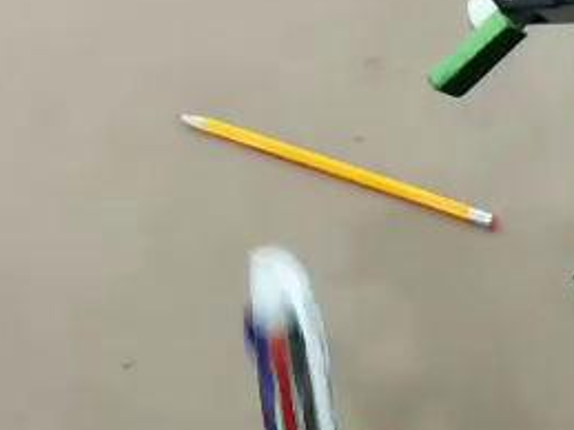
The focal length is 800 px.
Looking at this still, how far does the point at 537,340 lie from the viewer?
376mm

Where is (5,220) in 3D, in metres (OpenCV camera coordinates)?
(-0.134, 0.001, 0.366)

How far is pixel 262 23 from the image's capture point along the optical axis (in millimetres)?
504

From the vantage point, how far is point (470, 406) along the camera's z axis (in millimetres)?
344

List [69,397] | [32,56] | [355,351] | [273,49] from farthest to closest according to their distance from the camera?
1. [273,49]
2. [32,56]
3. [355,351]
4. [69,397]

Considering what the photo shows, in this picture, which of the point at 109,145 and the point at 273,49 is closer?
the point at 109,145

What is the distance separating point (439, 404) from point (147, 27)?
0.286 metres

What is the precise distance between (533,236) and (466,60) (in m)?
0.169

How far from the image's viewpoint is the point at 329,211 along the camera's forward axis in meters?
0.405

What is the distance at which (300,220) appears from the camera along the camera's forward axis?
399 millimetres

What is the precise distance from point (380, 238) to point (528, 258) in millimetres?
82

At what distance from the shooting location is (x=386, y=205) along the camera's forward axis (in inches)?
16.38

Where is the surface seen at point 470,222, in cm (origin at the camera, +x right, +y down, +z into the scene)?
(9.8, 0.3, 41.9)

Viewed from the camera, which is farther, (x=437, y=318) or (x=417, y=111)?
(x=417, y=111)

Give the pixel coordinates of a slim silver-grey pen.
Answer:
(284, 360)

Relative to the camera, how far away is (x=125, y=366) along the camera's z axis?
0.328 m

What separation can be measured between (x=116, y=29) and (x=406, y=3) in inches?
8.11

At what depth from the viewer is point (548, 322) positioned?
0.384 m
